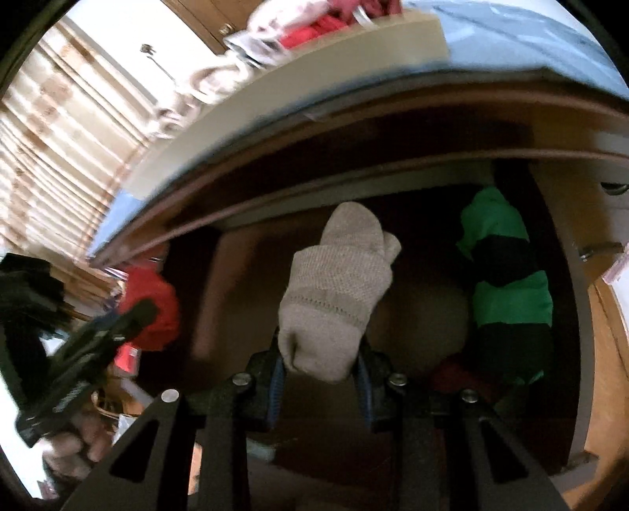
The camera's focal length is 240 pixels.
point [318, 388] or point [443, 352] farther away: point [318, 388]
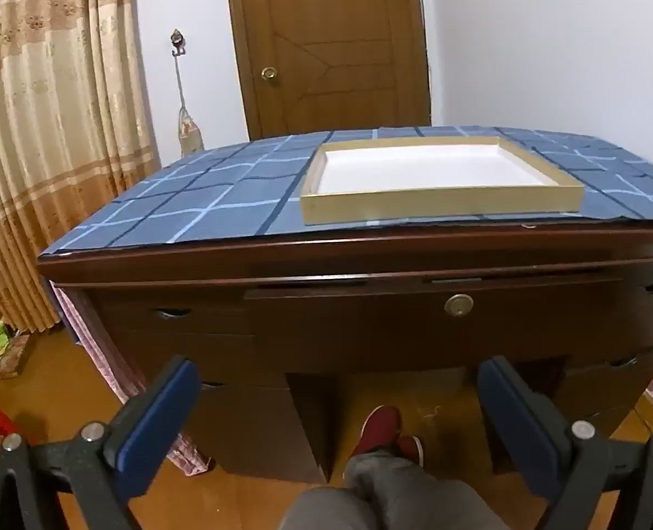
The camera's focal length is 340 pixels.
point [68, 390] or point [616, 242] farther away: point [68, 390]
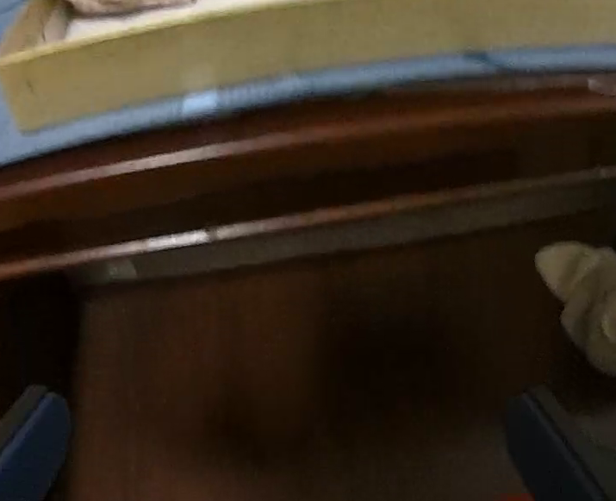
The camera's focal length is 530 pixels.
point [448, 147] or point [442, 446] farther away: point [442, 446]
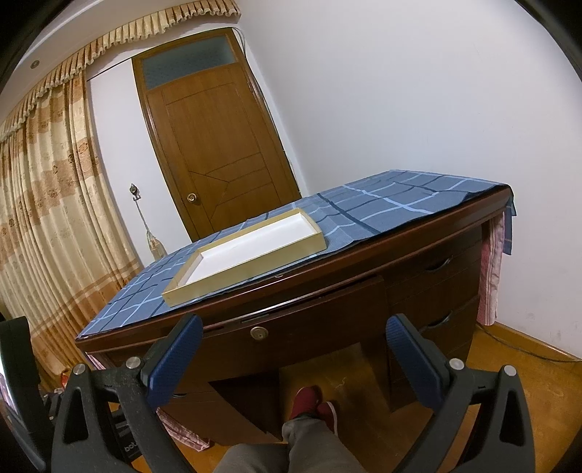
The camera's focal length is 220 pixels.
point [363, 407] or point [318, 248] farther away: point [363, 407]
